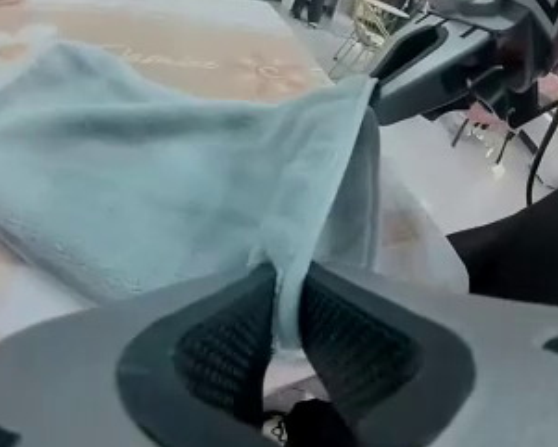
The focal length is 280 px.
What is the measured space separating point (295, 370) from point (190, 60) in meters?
0.339

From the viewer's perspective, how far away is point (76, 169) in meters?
0.154

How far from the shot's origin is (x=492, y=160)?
1.999m

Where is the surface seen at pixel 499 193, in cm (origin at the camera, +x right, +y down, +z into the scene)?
(158.4, -10.7, 174.7)

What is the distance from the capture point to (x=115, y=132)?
0.557ft

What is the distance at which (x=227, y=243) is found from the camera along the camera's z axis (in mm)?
169

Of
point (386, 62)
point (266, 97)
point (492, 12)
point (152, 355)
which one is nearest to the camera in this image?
point (152, 355)

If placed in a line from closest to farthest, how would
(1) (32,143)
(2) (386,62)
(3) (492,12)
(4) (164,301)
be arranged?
1. (4) (164,301)
2. (3) (492,12)
3. (1) (32,143)
4. (2) (386,62)

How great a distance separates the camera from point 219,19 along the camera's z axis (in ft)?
1.302

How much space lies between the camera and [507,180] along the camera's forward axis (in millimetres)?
1878

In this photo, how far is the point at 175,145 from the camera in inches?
7.53

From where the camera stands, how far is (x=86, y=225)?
0.150 meters

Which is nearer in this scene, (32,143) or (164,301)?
(164,301)

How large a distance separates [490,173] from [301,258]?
2419 millimetres

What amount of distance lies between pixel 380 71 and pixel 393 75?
0.074ft

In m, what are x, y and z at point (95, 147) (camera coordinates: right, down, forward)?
(-0.121, -0.042, 0.161)

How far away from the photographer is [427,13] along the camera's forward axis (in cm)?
16.6

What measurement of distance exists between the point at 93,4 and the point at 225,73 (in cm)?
31.3

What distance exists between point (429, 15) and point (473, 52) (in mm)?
68

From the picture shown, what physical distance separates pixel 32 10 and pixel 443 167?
2.147 meters

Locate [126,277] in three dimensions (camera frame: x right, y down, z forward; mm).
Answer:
(-82, 33, 151)

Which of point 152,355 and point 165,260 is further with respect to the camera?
point 165,260

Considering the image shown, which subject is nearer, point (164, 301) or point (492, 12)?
point (164, 301)
